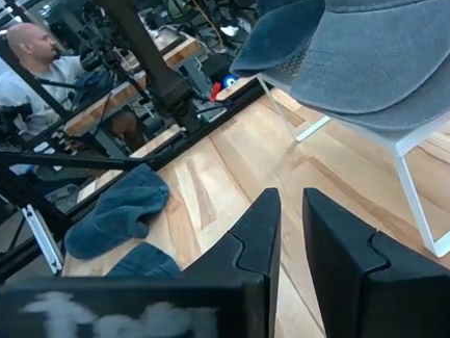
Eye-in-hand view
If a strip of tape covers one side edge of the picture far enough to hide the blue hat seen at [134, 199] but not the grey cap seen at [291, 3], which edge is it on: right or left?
left
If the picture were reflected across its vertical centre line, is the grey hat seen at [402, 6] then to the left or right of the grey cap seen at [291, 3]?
left
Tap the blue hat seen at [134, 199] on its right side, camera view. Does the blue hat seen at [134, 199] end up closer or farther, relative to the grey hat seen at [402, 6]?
farther
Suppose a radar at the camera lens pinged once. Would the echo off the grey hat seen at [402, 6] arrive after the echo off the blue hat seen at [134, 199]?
no
